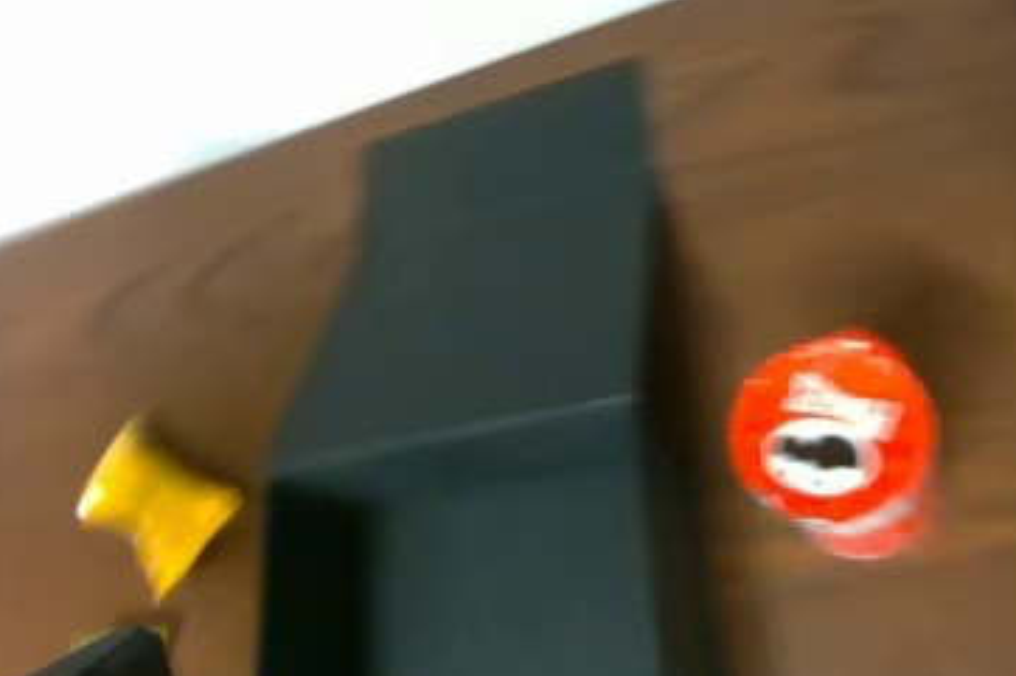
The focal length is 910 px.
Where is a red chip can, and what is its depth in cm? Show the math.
Pixel: (829, 430)
Opposite edges: (731, 443), (936, 443)
Size in pixels = 936 - 731 = 205 px
True size ≈ 7.4 cm
Depth = focal length * true size / size in pixels = 910 * 7.4 / 205 = 32.8 cm
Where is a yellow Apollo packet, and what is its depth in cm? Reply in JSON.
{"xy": [150, 500], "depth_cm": 52.8}
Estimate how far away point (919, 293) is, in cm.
43.7
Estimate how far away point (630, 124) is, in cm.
52.9
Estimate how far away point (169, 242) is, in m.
0.643
